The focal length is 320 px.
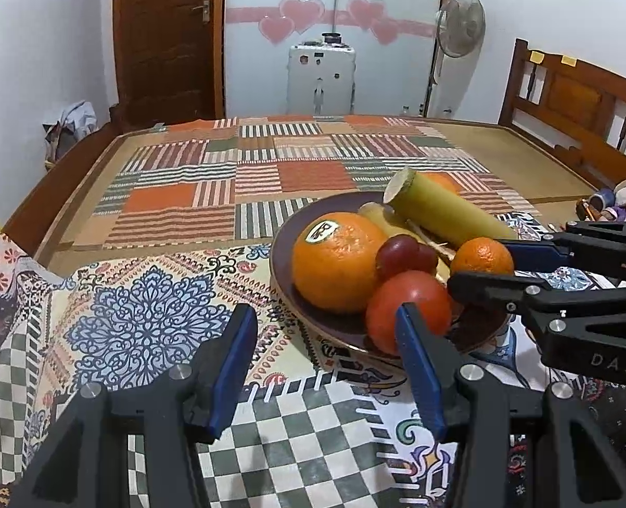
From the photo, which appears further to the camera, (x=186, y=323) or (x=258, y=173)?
(x=258, y=173)

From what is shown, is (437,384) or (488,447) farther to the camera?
(437,384)

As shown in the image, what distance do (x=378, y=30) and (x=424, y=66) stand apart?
44.4 centimetres

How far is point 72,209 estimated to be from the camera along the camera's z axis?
2.111 ft

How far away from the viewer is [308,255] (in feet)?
0.621

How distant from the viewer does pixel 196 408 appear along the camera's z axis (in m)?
0.072

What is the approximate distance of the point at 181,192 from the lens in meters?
0.717

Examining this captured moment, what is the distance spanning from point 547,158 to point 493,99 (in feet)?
1.981

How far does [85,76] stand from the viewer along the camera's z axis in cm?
158.4

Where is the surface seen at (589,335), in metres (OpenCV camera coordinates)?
(0.098, 0.032, 0.079)

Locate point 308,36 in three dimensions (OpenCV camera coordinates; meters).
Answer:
(-0.041, -1.356, 1.671)

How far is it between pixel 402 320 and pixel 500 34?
2.000 meters

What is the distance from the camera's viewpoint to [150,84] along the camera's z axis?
6.907ft

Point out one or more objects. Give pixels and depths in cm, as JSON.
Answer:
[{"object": "red tomato", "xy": [402, 289], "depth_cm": 16.1}, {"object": "small orange", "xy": [481, 256], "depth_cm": 15.6}, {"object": "thick green stalk", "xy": [447, 214], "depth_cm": 21.8}, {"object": "dark plate", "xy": [286, 282], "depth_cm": 21.8}, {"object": "wooden headboard", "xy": [572, 107], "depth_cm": 96.3}, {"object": "fan", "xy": [460, 19], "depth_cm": 125.8}]

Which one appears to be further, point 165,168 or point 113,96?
point 113,96

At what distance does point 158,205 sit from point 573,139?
5.293ft

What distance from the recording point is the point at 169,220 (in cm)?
62.9

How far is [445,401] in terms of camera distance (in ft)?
0.236
